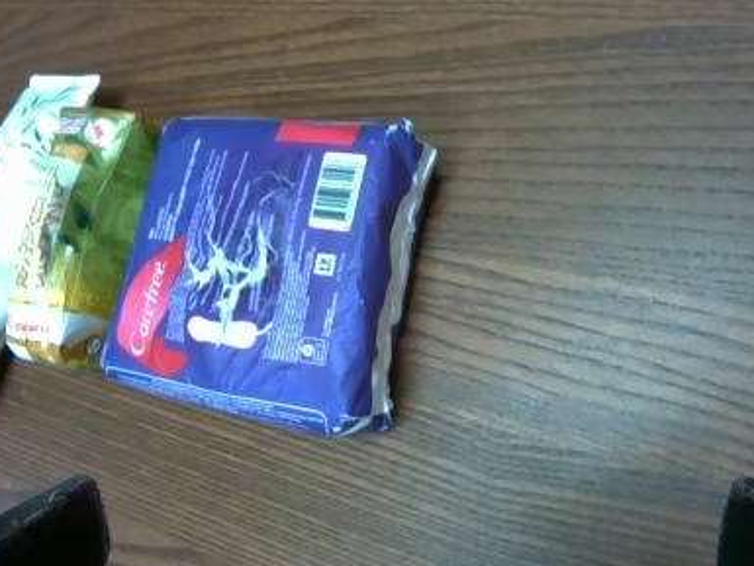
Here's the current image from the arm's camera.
Camera view: the green-yellow foil packet seen at x=98, y=163 left or right of the gripper? left
How far back from the lens is the green-yellow foil packet seen at x=98, y=163, in cm? 31.6
